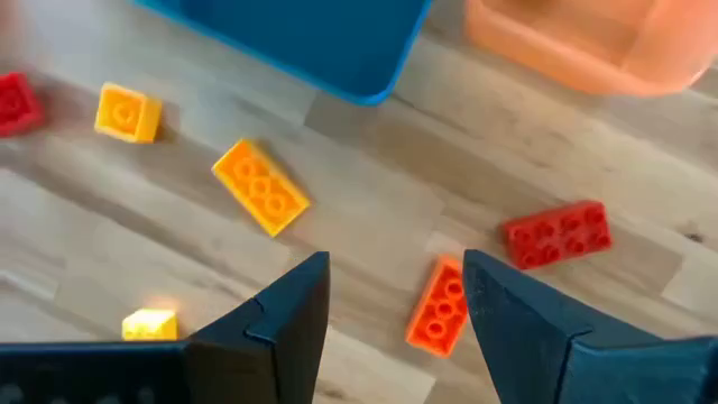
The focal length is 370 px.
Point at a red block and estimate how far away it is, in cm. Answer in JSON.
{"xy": [558, 233], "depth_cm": 24.4}
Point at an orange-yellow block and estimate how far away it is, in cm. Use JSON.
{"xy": [260, 186], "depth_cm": 25.4}
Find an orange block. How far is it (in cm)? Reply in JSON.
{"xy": [441, 305], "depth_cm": 25.5}
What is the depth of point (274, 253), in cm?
28.1
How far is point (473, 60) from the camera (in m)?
0.254
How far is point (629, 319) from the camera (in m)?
0.267
